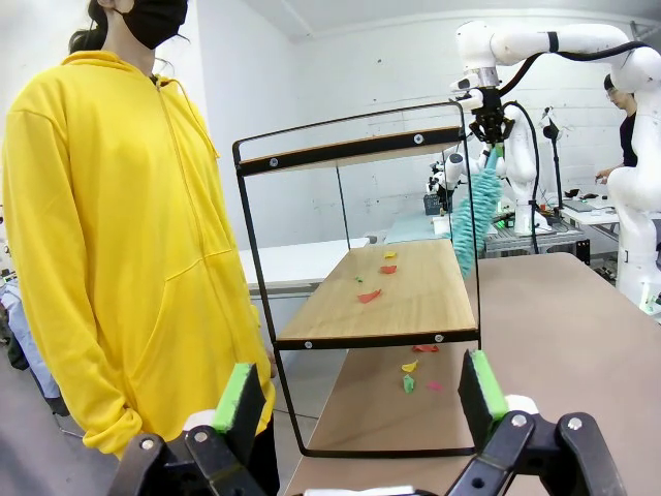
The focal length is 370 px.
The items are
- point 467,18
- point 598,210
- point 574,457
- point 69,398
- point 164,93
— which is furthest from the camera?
point 467,18

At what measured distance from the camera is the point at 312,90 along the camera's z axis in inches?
131.00

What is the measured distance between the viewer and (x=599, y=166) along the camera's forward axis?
2.94m

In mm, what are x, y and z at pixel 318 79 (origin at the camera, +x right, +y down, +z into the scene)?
(-188, -1817, 3286)

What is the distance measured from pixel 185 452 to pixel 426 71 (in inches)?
143.66

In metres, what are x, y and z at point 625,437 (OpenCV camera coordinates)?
(0.329, 0.195, 0.303)

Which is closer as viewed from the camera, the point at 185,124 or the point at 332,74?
the point at 185,124

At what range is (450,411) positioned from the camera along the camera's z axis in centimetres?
44.6

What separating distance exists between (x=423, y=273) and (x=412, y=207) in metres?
3.11

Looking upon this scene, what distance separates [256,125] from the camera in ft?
7.97

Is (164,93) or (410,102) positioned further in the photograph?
(410,102)

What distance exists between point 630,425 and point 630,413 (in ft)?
0.08

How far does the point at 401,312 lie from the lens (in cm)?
38.9

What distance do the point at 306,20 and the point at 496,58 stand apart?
2.77 m

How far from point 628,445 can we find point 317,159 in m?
0.45

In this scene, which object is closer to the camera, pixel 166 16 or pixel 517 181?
pixel 166 16

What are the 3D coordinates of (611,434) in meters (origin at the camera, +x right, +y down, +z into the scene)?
(0.315, 0.192, 0.316)

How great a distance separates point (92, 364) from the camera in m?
0.38

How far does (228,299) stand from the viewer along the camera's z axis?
2.023 feet

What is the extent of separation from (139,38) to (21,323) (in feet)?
3.93

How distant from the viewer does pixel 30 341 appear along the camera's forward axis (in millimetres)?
1029

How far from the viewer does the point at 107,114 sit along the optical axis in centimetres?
39.9

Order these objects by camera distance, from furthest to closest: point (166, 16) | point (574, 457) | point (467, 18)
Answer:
point (467, 18) → point (166, 16) → point (574, 457)
